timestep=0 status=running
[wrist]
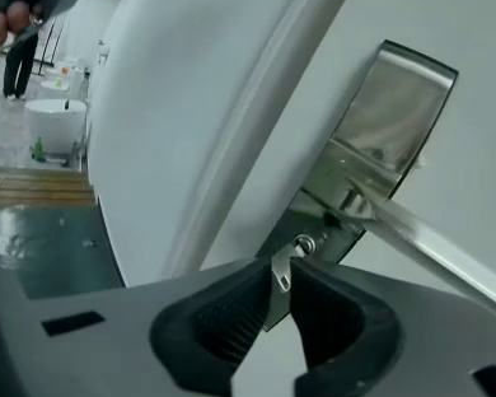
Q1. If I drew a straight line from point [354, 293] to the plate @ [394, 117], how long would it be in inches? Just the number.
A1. 4.8

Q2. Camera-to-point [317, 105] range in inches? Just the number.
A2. 5.8

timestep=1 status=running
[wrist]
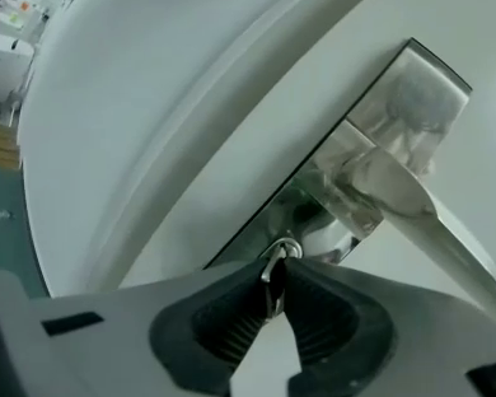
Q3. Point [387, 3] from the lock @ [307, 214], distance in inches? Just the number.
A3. 8.2

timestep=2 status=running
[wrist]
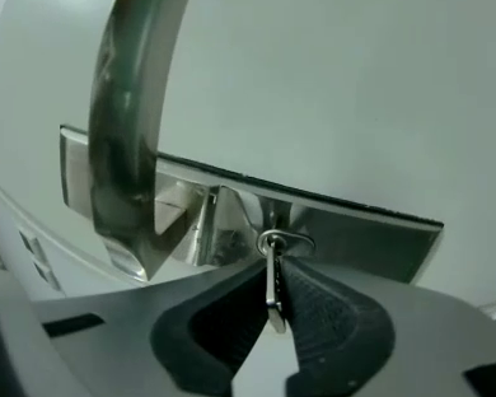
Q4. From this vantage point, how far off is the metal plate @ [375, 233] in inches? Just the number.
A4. 4.9

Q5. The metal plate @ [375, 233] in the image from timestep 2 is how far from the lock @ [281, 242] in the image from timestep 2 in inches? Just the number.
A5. 2.8

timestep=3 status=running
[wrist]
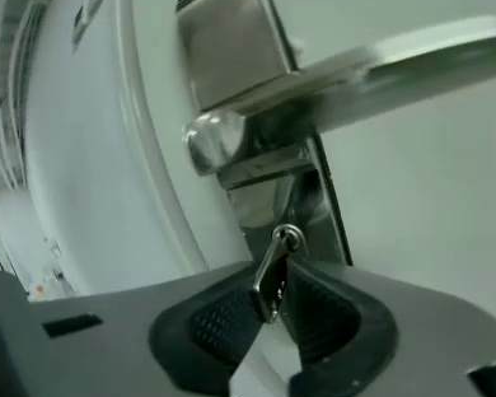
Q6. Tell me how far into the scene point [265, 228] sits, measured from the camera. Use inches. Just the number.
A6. 5.5

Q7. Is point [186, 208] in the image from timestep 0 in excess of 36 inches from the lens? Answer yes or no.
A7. no

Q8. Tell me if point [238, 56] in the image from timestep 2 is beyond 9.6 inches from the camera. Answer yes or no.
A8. no

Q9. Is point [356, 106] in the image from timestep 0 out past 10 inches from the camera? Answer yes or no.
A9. no

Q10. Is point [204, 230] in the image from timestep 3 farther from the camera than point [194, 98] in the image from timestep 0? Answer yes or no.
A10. no

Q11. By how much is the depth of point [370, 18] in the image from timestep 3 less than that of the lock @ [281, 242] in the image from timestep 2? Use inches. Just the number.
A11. 2.8

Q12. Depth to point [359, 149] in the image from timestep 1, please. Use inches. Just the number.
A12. 4.5

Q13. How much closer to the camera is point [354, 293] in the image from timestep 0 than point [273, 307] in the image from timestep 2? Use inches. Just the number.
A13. 1.5

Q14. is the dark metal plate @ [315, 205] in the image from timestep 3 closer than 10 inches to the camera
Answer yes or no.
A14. yes

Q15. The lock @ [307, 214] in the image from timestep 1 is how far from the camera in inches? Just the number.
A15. 5.0

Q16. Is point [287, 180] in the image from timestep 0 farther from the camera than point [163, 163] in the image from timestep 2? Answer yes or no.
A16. yes

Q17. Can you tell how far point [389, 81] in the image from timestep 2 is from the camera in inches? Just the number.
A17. 3.5

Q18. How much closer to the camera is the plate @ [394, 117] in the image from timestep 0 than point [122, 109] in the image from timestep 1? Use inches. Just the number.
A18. 7.5

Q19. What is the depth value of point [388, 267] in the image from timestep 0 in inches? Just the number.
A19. 5.3

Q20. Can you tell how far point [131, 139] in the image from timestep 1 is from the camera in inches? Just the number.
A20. 11.1

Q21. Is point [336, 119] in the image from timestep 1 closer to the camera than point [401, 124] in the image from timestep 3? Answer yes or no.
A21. no

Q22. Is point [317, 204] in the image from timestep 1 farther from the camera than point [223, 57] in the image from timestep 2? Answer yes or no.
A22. yes

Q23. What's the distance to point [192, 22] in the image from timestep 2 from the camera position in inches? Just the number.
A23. 3.7

